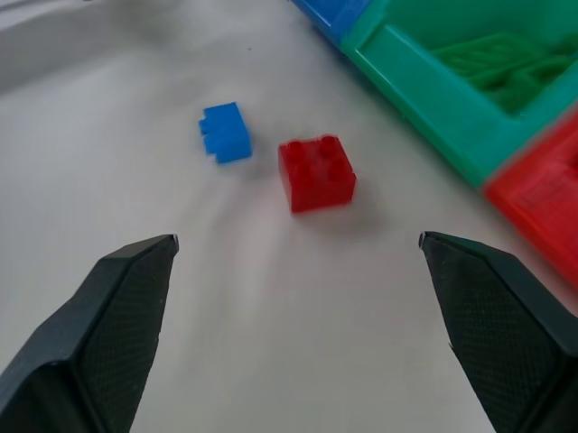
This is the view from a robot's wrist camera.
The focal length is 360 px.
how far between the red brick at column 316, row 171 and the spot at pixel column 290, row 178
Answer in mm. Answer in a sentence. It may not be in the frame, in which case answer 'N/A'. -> From the red brick at column 316, row 171 to the spot at pixel column 290, row 178 it is 13mm.
